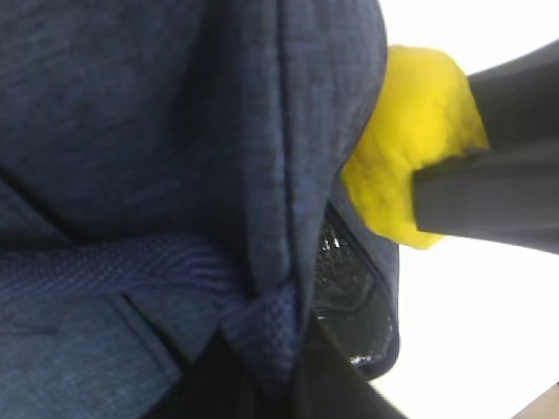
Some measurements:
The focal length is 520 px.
### The spot at pixel <306, 374> or the spot at pixel <389, 385>: which one is nearer the camera?
the spot at pixel <306, 374>

### Compared with the spot at pixel <178, 417>, is the spot at pixel <232, 328> closer to the camera? Reply YES or NO.
NO

### Give me the direct distance from the spot at pixel <306, 374> to the spot at pixel <318, 348>.
9 millimetres

### What's the range from the camera to the spot at pixel <318, 348>?
91 millimetres

### Depth reading at the spot at pixel <503, 54>?
353 millimetres

### dist the spot at pixel <503, 54> to the spot at pixel <389, 385>?
233 millimetres

